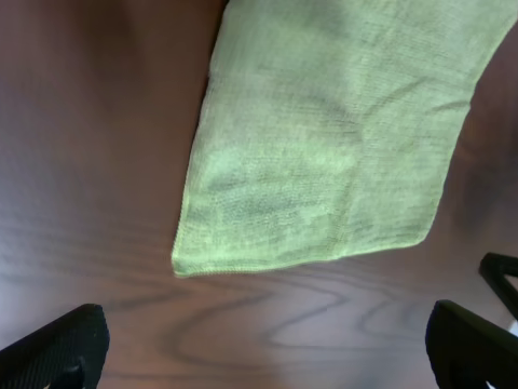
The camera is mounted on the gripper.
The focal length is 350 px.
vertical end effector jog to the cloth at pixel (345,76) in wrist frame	up by 37 mm
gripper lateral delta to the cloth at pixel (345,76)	right by 63 mm
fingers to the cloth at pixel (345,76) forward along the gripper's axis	200 mm
